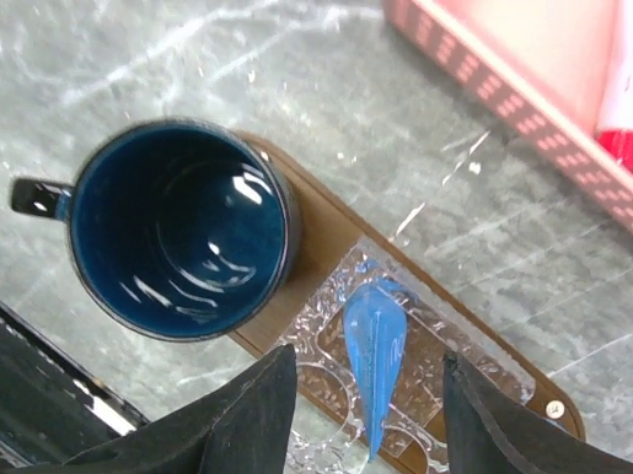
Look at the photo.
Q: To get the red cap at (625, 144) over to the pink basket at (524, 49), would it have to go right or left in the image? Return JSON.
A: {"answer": "left"}
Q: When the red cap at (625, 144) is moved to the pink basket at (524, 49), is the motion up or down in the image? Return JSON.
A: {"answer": "up"}
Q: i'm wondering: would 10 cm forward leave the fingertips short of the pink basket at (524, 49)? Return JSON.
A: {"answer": true}
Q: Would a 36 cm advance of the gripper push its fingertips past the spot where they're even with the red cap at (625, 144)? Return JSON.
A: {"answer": true}
